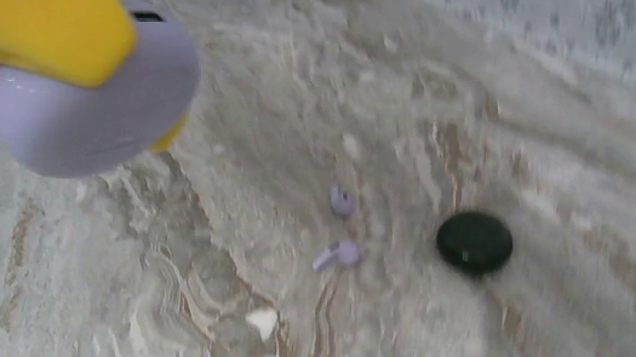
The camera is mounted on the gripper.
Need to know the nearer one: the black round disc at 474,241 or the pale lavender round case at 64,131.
The pale lavender round case is in front.
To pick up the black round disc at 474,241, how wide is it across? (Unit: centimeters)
It measures about 4.8 cm.
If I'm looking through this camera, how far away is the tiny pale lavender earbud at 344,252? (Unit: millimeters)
Around 316 mm.
